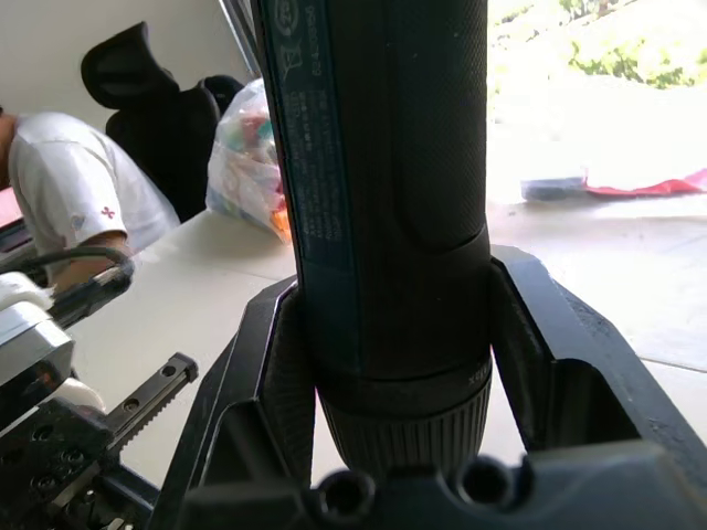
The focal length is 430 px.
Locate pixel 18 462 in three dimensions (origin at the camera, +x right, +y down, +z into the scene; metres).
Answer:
(-0.101, 0.059, 0.128)

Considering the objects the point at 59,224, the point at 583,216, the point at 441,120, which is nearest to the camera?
the point at 441,120

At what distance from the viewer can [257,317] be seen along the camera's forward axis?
7.7cm

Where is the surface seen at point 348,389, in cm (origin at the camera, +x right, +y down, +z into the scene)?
(-0.1, 2.3, 8.0)

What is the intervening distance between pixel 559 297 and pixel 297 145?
4.8cm

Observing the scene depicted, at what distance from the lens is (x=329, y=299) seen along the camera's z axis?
0.244 ft

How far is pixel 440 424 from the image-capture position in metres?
0.082

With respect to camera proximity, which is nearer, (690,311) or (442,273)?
(442,273)

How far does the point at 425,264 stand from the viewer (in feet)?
0.226

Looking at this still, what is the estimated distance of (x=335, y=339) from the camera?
0.077m

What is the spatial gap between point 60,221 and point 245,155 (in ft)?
1.611

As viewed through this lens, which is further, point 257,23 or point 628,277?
point 628,277

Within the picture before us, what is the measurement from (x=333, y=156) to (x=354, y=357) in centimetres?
3.5

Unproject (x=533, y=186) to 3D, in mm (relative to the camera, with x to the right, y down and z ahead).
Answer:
(168, -75, 401)

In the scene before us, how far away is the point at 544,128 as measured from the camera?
477 mm

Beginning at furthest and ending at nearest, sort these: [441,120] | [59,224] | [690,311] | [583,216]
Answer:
[59,224] > [583,216] > [690,311] > [441,120]

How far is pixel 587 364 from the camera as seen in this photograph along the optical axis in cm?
5.7

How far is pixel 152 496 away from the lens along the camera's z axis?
13.3cm

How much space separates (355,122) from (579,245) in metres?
0.333

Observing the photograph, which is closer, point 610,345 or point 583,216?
point 610,345

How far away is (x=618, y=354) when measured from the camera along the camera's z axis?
2.42 inches

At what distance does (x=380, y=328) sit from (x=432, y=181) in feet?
0.084
